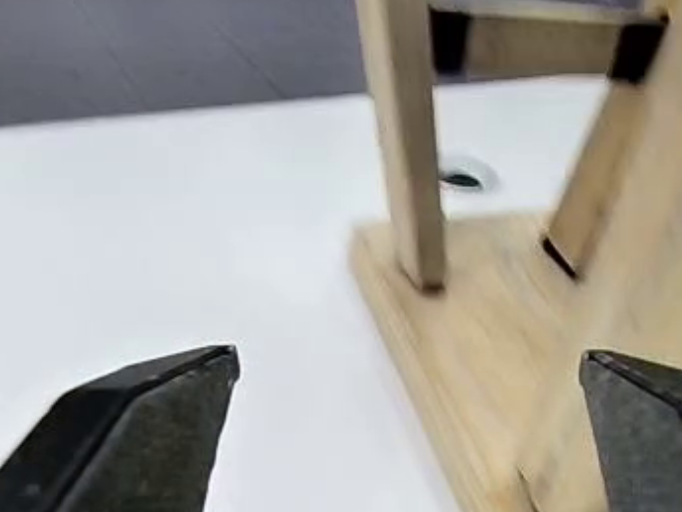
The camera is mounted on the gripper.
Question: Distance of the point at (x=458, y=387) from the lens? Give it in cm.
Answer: 25.3 centimetres

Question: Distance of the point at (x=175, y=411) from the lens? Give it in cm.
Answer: 8.0 centimetres

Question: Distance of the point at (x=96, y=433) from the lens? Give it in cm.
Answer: 6.7 centimetres

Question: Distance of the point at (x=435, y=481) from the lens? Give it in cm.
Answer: 23.7 centimetres

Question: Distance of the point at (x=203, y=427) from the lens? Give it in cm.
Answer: 8.9 centimetres

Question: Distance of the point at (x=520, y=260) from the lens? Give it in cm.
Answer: 33.6 centimetres

